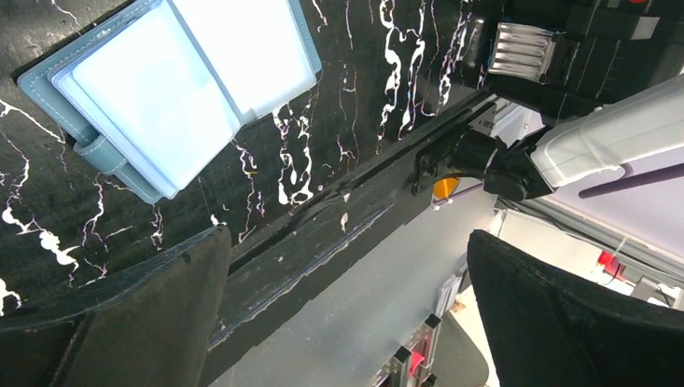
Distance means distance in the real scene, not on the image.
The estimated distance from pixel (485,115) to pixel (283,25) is 17.2 inches.
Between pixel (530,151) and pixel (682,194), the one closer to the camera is pixel (530,151).
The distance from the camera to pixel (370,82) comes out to 15.0 inches.
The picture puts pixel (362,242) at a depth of 20.2 inches.
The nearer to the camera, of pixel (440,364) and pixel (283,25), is pixel (283,25).
